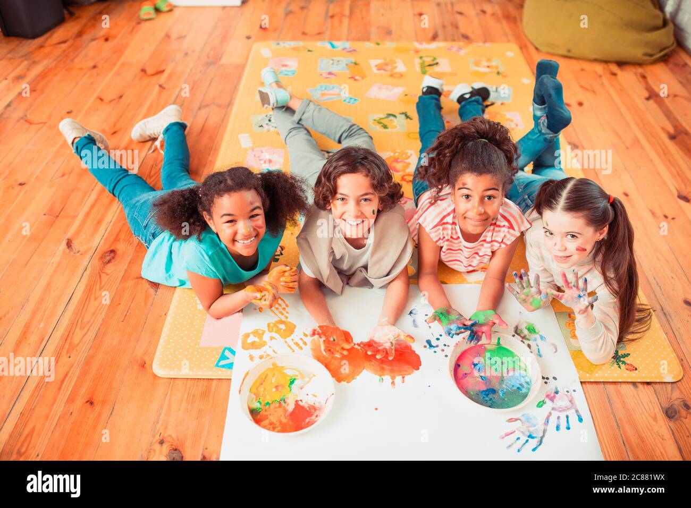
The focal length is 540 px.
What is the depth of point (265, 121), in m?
2.285
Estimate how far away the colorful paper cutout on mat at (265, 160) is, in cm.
210.7
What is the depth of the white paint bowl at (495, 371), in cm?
142.6
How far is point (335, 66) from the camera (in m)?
2.629
